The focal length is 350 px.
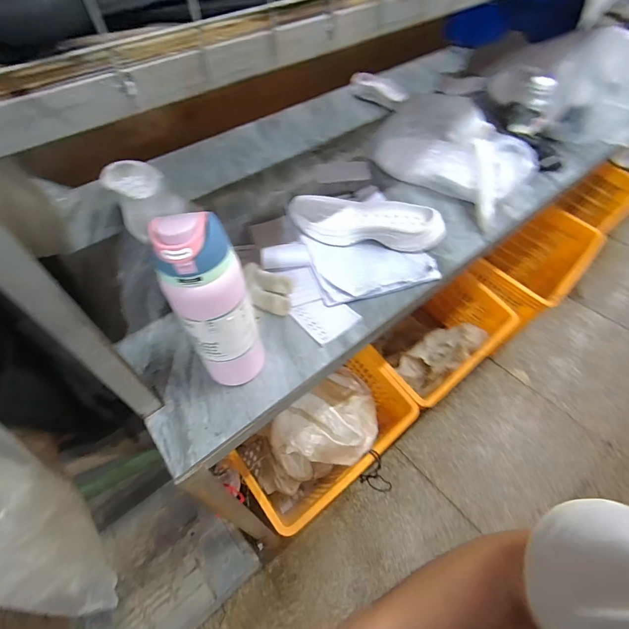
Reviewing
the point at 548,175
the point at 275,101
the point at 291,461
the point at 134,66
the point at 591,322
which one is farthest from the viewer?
the point at 591,322

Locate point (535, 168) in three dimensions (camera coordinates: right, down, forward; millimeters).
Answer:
(480, -316, 760)

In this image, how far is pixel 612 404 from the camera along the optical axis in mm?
1479

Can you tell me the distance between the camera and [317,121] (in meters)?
1.079

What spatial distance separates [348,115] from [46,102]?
1006mm

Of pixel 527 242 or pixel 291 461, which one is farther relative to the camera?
pixel 527 242

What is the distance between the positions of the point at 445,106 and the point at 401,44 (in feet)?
2.741

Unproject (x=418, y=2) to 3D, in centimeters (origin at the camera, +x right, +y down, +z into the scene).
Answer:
(11.3, -34.1, 38.3)

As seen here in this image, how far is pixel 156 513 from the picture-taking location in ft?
3.058

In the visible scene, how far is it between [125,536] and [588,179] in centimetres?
231.4

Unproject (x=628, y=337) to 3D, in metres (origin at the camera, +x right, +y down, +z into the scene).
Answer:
(1.455, 0.107, 1.625)

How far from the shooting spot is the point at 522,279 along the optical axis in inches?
70.84

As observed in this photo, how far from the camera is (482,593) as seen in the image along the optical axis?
1.029 feet

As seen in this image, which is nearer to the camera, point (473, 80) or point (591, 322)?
point (473, 80)

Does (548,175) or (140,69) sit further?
(548,175)

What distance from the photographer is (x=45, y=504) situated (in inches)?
17.70

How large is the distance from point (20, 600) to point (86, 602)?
3.11 inches

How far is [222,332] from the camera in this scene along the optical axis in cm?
40.7

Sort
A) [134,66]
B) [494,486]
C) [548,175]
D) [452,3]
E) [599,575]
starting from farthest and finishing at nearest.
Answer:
[494,486]
[548,175]
[452,3]
[134,66]
[599,575]

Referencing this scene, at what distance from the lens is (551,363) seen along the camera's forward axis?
1.582m

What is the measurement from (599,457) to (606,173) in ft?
4.130

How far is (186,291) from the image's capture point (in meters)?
0.370

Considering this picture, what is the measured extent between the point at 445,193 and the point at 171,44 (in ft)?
2.116
